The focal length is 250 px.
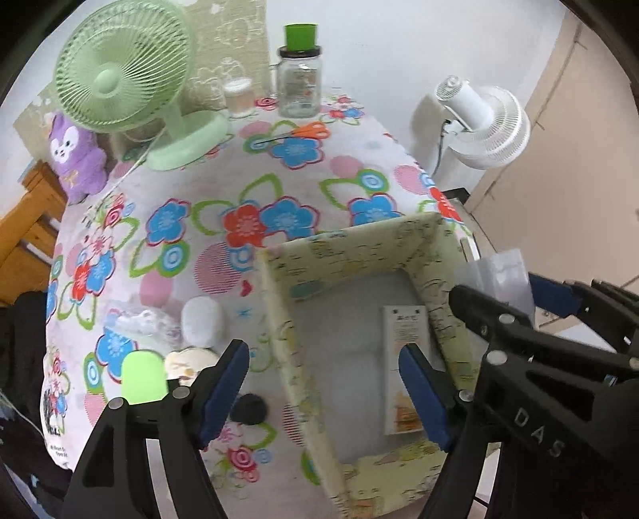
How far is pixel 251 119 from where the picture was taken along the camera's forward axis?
383 mm

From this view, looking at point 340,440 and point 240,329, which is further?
point 240,329

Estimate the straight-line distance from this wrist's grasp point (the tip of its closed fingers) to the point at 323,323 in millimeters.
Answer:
105

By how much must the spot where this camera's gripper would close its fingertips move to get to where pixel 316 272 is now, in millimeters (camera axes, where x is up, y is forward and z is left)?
(40, 68, 4)

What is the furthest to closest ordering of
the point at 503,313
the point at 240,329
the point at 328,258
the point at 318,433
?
the point at 240,329
the point at 328,258
the point at 318,433
the point at 503,313

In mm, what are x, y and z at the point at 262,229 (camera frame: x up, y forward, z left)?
(59, 284, 71)

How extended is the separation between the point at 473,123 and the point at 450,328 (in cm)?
60.1

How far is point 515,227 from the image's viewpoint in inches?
37.41

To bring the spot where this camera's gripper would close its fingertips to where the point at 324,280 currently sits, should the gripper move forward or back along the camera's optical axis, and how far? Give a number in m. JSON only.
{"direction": "forward", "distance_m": 0.085}

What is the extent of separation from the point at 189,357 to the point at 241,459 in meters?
0.117

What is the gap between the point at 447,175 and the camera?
102.2cm

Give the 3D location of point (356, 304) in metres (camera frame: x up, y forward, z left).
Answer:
(-0.026, 0.244, -0.034)

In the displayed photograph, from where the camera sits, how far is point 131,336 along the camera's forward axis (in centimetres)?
20.9

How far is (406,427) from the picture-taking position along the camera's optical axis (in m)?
0.178

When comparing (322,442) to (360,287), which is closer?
(322,442)

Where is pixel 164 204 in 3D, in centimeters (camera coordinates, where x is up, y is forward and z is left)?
(11.2, 30.1, 23.6)

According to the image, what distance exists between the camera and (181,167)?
1.090ft

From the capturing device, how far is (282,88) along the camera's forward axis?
1.076ft

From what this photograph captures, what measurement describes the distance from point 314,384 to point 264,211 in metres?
0.211

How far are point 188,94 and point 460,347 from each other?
616 mm

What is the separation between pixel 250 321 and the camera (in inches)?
9.55

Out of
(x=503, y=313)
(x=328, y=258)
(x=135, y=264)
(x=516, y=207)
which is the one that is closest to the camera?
(x=503, y=313)

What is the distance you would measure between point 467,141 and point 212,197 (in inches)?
25.45

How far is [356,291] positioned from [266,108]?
0.417m

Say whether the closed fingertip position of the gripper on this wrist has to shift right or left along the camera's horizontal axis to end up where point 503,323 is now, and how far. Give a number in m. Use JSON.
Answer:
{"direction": "right", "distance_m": 0.070}

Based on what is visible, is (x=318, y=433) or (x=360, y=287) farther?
(x=360, y=287)

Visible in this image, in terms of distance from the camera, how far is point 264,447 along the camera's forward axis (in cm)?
19.4
